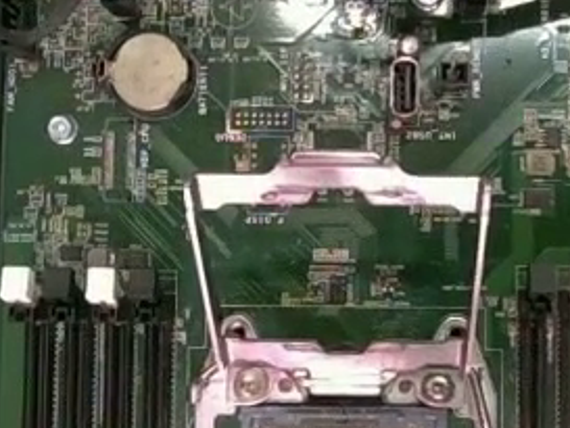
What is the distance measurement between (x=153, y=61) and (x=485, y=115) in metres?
0.086

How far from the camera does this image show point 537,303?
0.634 feet

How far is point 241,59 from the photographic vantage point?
22.0 centimetres

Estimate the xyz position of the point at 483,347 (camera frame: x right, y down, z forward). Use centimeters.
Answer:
(5.1, 3.4, 20.7)

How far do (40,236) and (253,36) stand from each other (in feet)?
0.249

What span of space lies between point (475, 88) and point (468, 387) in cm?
7.7

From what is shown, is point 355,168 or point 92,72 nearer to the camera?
point 355,168

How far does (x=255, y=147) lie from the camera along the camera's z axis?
21.8cm

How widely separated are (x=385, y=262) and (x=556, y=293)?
0.144 ft

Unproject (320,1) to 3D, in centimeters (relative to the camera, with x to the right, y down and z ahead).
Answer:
(1.0, -5.6, 21.8)

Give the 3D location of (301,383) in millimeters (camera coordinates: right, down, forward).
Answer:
(5, 42, 206)

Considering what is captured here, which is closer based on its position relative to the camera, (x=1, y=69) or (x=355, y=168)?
(x=355, y=168)

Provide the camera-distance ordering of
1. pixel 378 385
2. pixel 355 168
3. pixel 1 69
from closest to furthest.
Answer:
pixel 355 168 → pixel 378 385 → pixel 1 69

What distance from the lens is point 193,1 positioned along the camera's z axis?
22.2 cm

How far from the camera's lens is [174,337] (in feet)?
0.709

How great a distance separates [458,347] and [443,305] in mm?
16

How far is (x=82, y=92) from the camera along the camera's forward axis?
0.224m

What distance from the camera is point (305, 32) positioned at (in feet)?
0.715

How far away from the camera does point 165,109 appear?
0.713 feet

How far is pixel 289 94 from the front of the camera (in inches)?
8.57

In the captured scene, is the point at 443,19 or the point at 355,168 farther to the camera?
the point at 443,19

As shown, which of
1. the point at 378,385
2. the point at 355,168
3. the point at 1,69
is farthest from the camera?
the point at 1,69

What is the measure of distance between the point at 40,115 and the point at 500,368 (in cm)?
13.6
